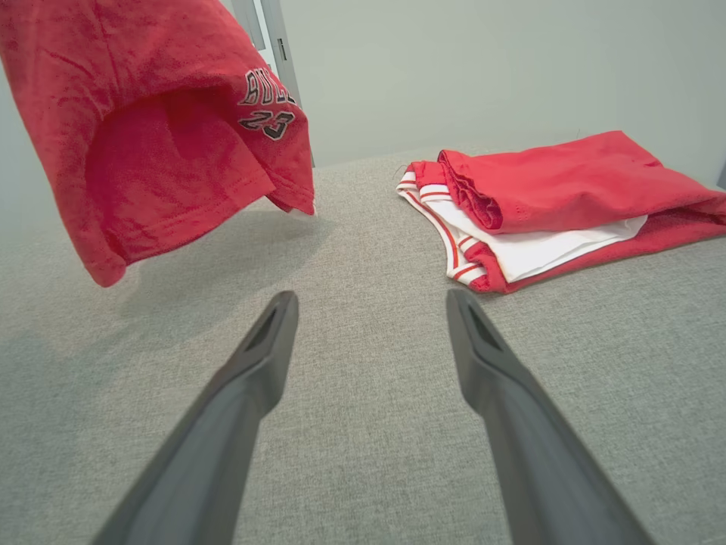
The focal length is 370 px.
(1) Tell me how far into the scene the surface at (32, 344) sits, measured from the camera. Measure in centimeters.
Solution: about 26.8 centimeters
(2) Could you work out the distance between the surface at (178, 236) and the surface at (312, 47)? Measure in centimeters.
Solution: about 58.0 centimeters
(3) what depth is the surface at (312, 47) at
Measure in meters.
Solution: about 0.676 meters
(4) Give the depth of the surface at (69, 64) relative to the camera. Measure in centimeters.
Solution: about 18.8 centimeters
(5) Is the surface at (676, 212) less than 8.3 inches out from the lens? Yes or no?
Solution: no
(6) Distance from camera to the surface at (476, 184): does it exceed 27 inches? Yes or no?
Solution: no
